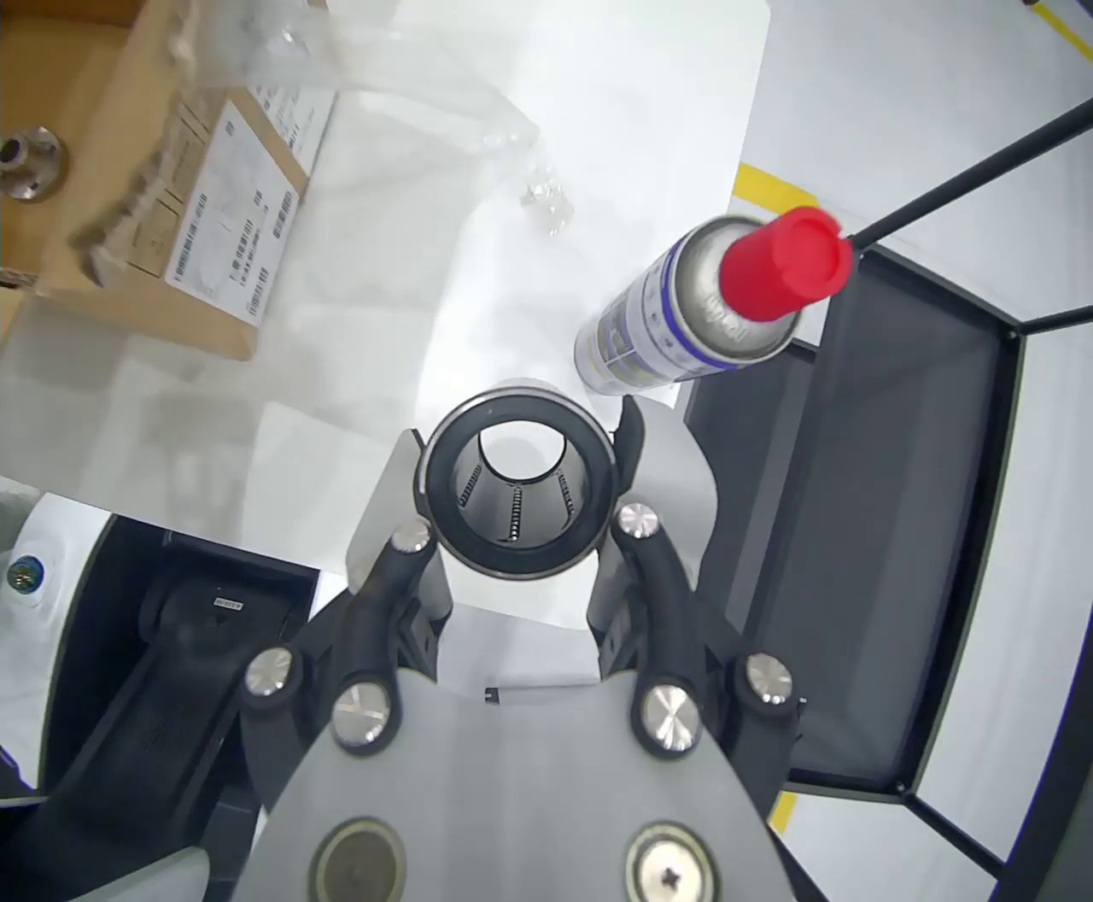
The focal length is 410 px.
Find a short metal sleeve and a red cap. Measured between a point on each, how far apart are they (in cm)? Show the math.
Short metal sleeve: pixel (521, 489), depth: about 13.6 cm
Red cap: pixel (783, 263), depth: about 12.8 cm
Gap in the image plane: about 11.4 cm
Depth gap = 13.6 - 12.8 = 0.8 cm
Total distance = sqrt(gap in the image plane^2 + depth gap^2) = sqrt(11.4^2 + 0.8^2) = 11.4 cm
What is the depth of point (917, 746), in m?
0.552
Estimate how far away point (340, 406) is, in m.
0.304
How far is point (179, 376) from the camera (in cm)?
29.1
